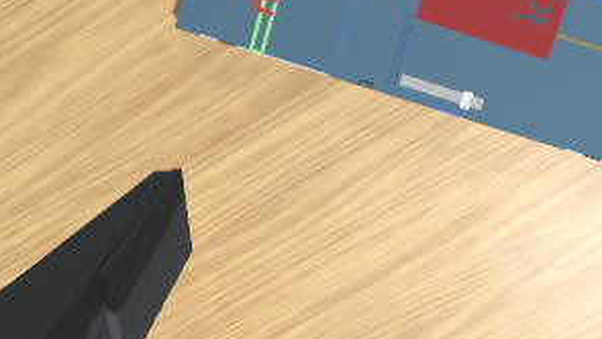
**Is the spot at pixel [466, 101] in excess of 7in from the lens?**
yes

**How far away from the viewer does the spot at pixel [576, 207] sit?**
39.1cm

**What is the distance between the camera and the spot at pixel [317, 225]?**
41.6cm

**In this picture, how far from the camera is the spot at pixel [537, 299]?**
40.6cm

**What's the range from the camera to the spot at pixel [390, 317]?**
42.2cm

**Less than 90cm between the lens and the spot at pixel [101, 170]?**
yes

